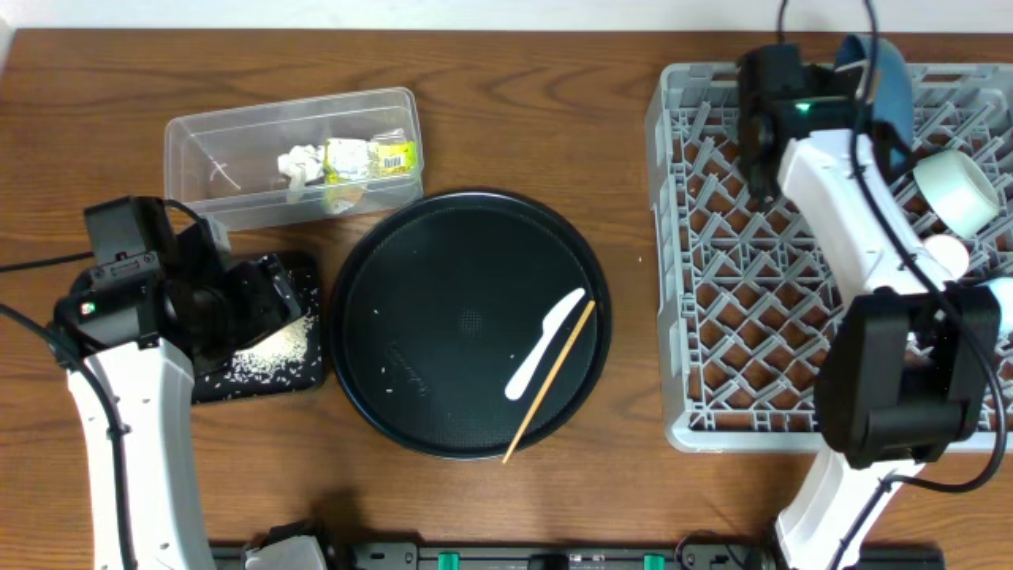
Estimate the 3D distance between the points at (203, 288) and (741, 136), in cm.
52.4
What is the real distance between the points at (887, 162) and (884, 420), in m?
0.336
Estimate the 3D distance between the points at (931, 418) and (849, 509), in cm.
12.5
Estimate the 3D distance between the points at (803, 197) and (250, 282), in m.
0.485
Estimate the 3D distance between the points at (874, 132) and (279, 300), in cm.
59.2
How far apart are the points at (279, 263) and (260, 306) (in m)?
0.047
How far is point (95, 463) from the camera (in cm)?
43.3
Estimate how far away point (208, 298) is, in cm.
60.1
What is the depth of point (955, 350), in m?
0.504
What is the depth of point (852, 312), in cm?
48.2
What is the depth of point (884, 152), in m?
0.721
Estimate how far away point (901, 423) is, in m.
0.494
